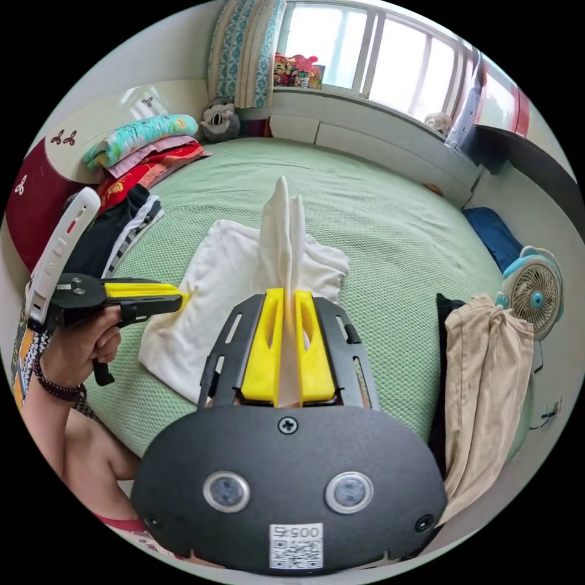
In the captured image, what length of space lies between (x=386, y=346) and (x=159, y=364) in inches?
13.38

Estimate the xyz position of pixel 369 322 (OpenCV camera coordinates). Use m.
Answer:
(0.118, 0.042, 0.254)

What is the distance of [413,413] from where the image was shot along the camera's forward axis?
179 mm

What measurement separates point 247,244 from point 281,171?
0.471 meters

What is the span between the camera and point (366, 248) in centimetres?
35.1

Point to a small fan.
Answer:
(533, 295)

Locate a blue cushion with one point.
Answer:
(493,234)

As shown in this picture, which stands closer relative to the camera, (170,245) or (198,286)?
(198,286)

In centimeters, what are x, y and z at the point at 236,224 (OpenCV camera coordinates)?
(-12.0, -14.4, 31.7)

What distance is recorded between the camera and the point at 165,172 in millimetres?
490

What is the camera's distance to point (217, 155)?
682 mm

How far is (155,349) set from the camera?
19.8 centimetres

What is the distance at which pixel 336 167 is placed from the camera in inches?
28.16

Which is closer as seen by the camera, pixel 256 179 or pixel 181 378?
pixel 181 378

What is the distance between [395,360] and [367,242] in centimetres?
25.7

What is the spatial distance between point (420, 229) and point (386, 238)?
23.2 cm

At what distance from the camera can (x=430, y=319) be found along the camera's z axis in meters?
0.264

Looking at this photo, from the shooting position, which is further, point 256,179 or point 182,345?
point 256,179

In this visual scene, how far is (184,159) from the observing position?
1.769ft
